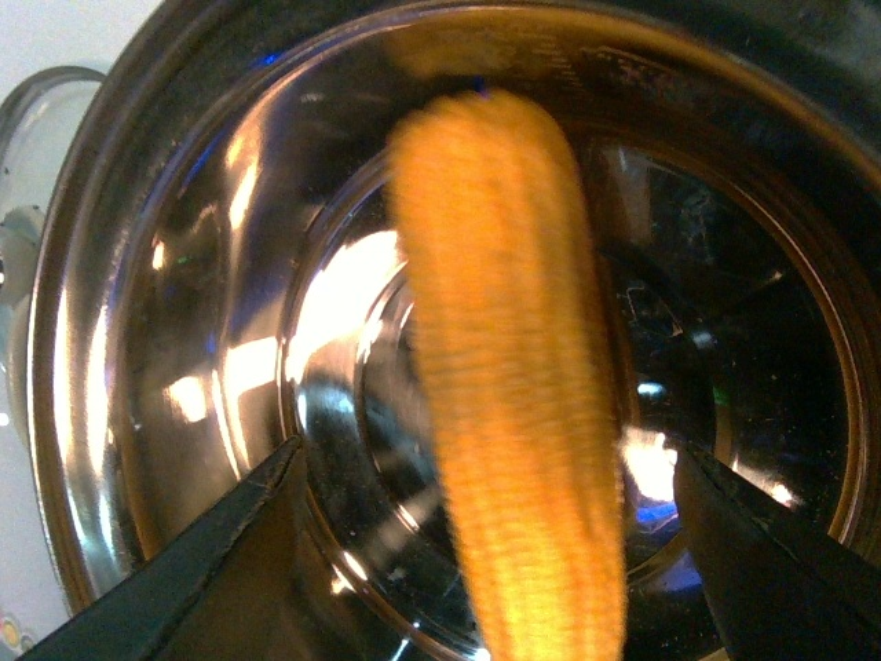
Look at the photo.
What three-part shift, in the hand's frame, reaches the corn at (x=485, y=189)? No need to be exact. Tell me briefly. 0 centimeters right, 4 centimeters up and 4 centimeters forward to reach the corn at (x=485, y=189).
